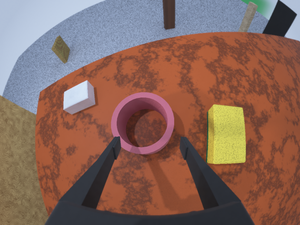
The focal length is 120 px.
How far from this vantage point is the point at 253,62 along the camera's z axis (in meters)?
0.250

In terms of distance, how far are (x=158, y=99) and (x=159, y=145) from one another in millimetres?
68

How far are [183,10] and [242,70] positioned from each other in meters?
2.397

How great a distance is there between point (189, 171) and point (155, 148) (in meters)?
0.083

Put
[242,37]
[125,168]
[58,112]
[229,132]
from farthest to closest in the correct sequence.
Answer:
[242,37], [58,112], [125,168], [229,132]

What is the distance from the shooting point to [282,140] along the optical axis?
166 mm

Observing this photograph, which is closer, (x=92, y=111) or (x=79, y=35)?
(x=92, y=111)

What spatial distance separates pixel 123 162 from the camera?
0.203 metres

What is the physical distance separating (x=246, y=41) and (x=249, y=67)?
14.1 cm

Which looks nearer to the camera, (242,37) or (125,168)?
(125,168)

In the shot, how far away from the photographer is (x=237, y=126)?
16.5 cm

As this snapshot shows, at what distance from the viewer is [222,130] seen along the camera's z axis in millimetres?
167

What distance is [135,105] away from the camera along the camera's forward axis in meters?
0.211

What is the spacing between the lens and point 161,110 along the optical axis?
0.204m

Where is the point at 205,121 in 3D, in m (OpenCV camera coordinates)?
(0.102, 0.017, 0.213)

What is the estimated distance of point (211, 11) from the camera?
5.501ft

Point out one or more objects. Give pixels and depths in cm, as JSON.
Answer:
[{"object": "block", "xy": [79, 98], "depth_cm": 22.3}, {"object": "sponge", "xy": [226, 135], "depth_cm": 16.3}]

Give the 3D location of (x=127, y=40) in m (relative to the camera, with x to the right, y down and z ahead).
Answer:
(-0.317, -0.992, 1.459)
